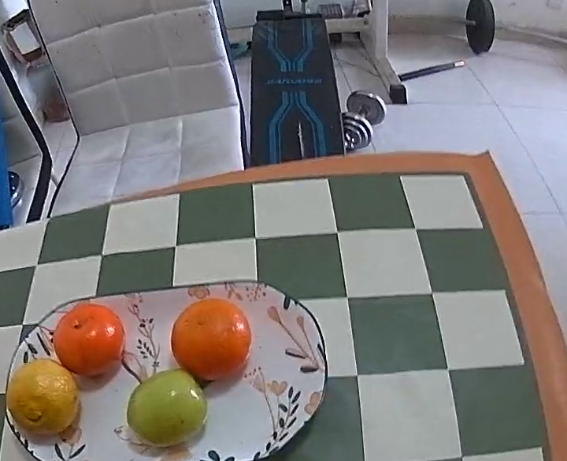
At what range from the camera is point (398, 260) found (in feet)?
1.48

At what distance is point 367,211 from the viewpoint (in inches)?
19.38

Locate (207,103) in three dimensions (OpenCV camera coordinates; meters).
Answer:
(-0.166, -0.301, 1.102)

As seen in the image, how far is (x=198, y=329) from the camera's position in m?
0.35

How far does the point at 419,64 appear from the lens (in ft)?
6.63

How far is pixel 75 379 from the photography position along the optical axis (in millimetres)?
379

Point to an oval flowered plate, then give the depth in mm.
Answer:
(285,373), 374 mm

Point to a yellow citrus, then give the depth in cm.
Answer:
(42, 396), 31.6 cm

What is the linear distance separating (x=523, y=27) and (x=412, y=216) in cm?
230.0

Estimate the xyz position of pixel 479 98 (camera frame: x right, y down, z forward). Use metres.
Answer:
(0.809, -0.582, 1.857)

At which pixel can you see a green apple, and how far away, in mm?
(167, 406), 313 mm

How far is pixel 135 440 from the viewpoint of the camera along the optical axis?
1.122ft

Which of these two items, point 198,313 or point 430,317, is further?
point 430,317

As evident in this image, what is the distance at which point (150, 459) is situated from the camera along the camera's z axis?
31.8 cm

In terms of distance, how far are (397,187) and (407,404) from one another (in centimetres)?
23.8

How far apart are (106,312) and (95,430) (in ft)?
0.33

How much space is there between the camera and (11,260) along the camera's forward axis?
19.22 inches

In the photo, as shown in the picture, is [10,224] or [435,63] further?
[435,63]

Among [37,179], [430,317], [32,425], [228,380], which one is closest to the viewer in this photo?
[32,425]

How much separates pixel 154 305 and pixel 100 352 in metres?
0.07
